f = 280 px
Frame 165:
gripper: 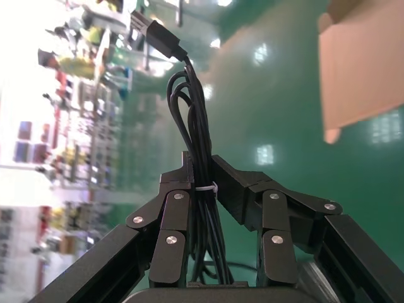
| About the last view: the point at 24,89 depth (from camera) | 184.9 inches |
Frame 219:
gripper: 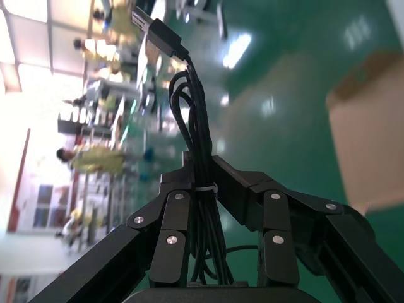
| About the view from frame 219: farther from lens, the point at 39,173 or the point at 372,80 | the point at 39,173 |
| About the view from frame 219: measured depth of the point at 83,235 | 193.4 inches |
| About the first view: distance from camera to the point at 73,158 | 182.6 inches |
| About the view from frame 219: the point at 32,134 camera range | 202.0 inches |
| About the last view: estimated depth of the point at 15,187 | 186.8 inches |
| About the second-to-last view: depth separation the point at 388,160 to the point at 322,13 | 6.4 inches |
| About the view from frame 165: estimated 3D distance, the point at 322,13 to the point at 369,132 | 12.6 inches |
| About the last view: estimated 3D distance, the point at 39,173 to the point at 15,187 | 18.2 inches |
